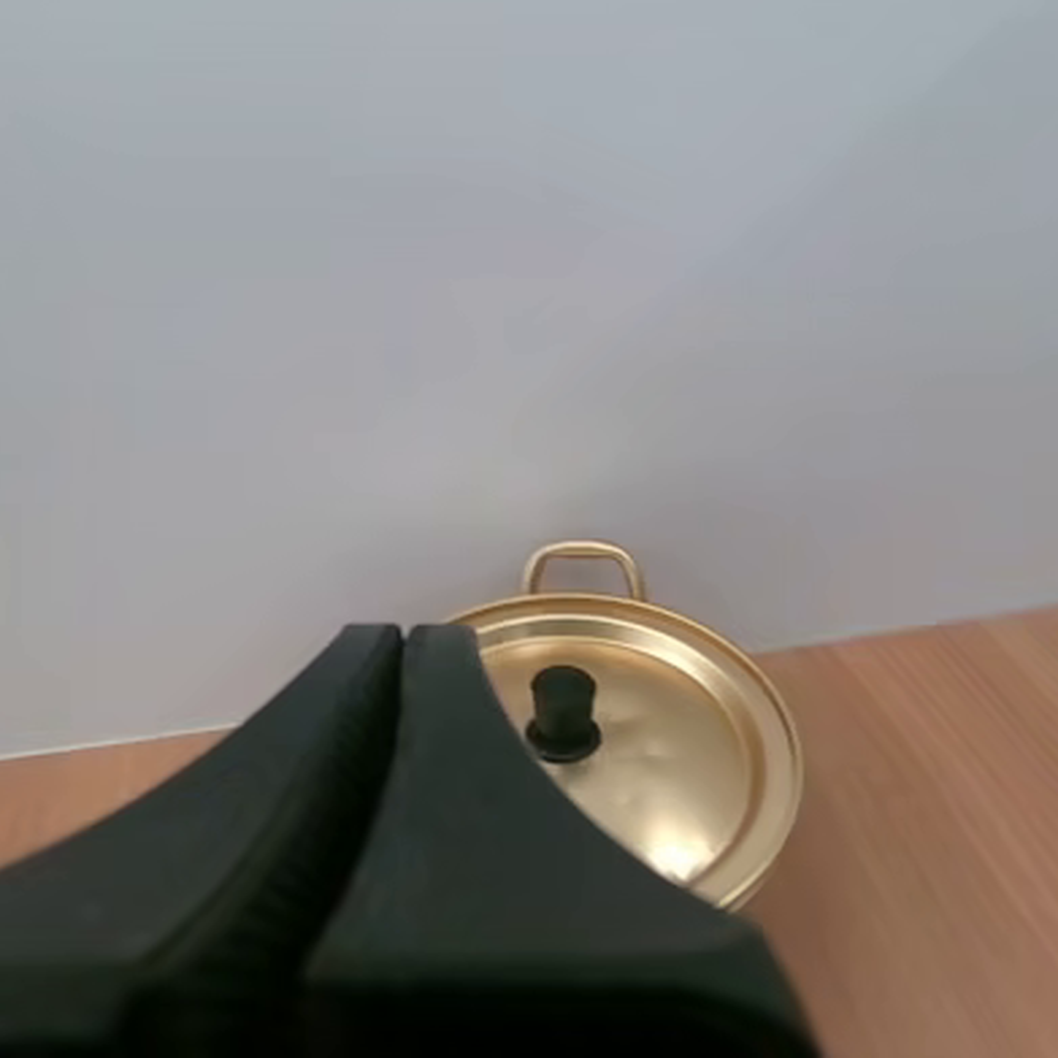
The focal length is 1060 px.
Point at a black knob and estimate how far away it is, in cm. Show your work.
Location: (561, 731)
Opposite edges: (562, 667), (562, 761)
Apparent size = 761 - 667 = 94 px
Physical size ≈ 3.3 cm
Depth = focal length * physical size / apparent size = 1060 * 3.3 / 94 = 37.2 cm
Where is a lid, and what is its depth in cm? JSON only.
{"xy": [661, 731], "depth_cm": 38.7}
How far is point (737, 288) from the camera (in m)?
0.439
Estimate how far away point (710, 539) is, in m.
0.499
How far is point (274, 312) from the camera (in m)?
0.409
